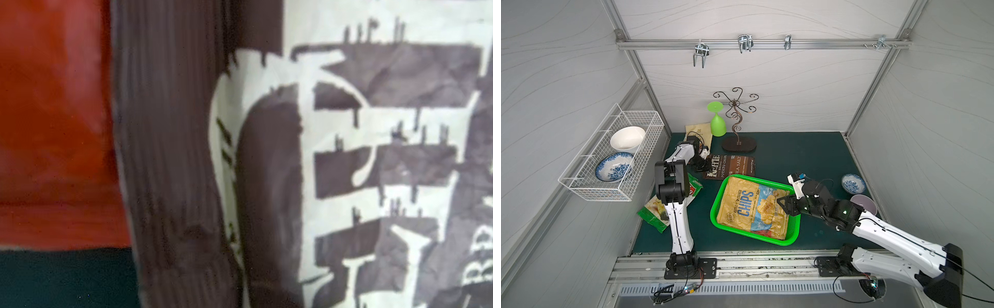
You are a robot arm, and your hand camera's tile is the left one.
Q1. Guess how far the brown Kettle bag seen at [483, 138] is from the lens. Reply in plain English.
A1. About 7.3 centimeters.

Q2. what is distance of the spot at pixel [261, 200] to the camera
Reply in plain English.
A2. Around 7.1 centimeters.

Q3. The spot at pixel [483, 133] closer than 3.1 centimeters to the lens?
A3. no

